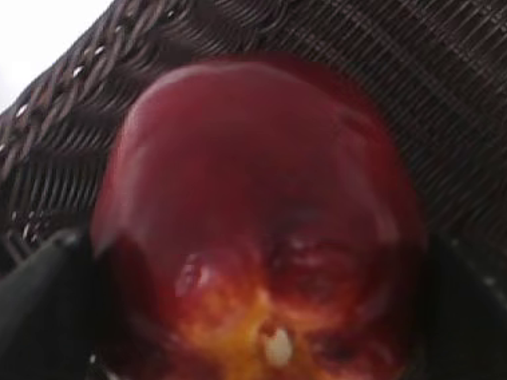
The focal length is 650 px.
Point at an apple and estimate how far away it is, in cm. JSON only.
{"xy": [258, 248], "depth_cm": 9.9}
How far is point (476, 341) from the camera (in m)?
0.092
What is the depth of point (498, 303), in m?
0.091
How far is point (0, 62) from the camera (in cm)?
31.3
